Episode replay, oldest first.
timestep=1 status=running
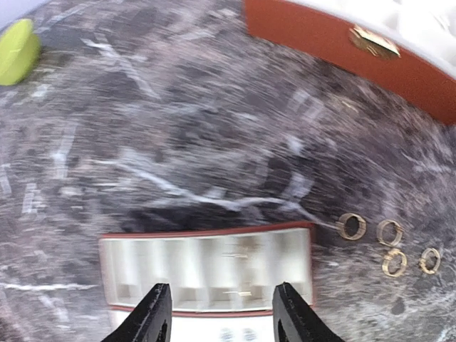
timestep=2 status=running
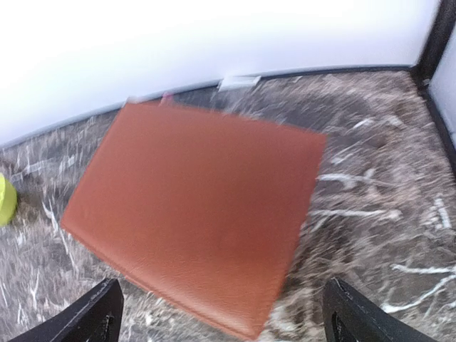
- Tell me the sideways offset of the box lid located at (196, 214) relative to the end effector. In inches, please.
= 0.8 to the left
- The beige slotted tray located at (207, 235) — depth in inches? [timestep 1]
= 6.5
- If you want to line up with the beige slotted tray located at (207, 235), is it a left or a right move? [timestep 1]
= left
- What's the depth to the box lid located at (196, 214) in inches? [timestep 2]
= 7.5
